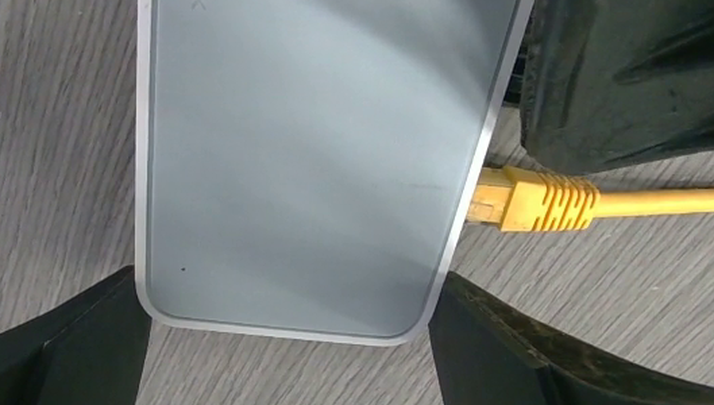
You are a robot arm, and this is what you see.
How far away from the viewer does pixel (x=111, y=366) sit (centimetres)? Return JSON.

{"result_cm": 11.2}

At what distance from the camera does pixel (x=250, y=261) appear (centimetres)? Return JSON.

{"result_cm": 12.5}

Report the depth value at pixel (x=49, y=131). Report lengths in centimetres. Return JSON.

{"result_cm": 12.9}

